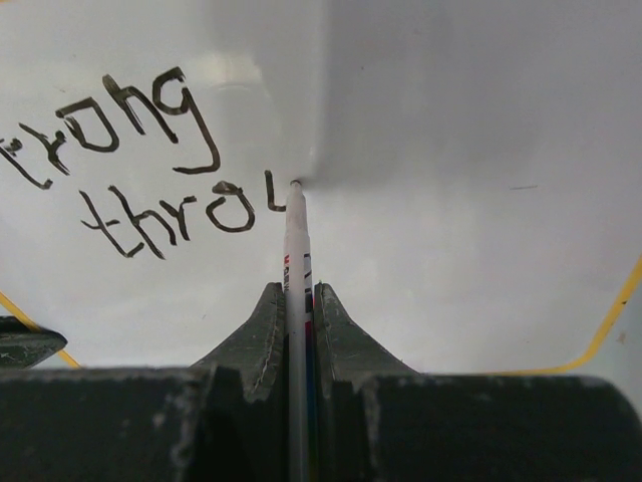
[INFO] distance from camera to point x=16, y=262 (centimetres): 22
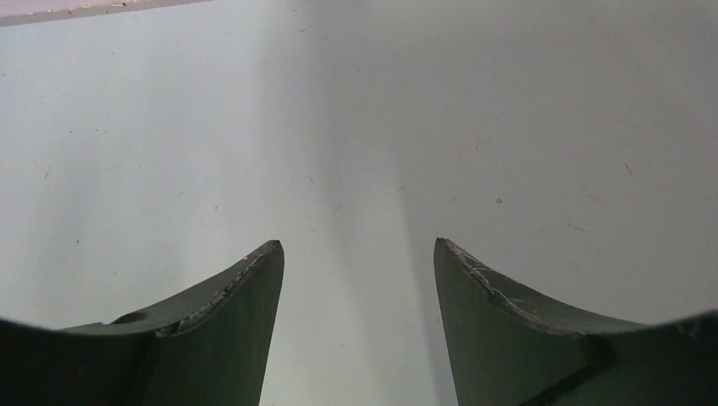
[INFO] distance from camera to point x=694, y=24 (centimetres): 33
